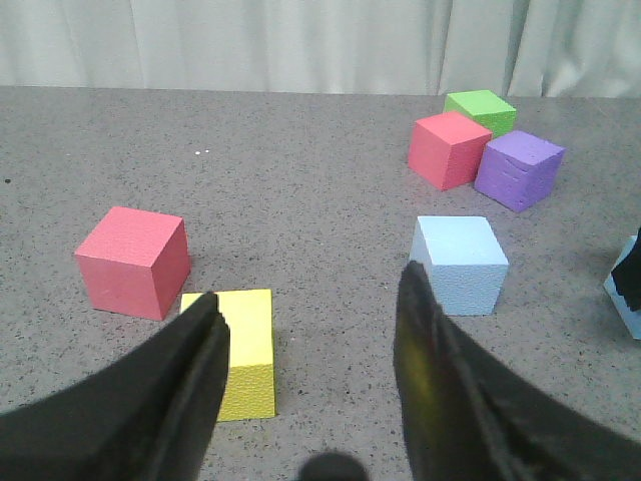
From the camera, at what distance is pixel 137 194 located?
529 mm

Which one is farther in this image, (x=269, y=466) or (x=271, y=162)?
(x=271, y=162)

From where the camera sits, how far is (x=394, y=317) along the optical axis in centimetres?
40.8

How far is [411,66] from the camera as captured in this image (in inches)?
28.94

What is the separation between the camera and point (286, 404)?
0.342 meters

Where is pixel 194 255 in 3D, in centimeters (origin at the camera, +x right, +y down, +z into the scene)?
(-11.8, 3.4, 45.7)

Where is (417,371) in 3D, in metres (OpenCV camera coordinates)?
(0.020, 0.032, 0.104)

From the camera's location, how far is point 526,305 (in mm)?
424

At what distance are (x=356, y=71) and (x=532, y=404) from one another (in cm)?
70.8

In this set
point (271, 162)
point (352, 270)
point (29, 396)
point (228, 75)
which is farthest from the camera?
point (228, 75)

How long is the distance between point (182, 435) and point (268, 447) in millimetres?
254

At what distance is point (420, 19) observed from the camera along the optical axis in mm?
694

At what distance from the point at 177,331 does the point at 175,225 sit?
1.025 ft

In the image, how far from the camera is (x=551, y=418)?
2.79 inches

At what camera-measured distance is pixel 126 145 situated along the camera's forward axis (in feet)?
1.996

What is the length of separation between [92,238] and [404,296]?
32.5 cm

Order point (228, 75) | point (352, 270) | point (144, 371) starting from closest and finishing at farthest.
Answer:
point (144, 371), point (352, 270), point (228, 75)

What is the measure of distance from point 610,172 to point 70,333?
23.74 inches

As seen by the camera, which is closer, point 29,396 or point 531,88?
point 29,396

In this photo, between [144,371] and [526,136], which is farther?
[526,136]

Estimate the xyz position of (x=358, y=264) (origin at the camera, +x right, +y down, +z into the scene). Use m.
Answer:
(0.034, 0.043, 0.456)

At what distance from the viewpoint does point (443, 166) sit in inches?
21.18

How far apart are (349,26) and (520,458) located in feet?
2.295
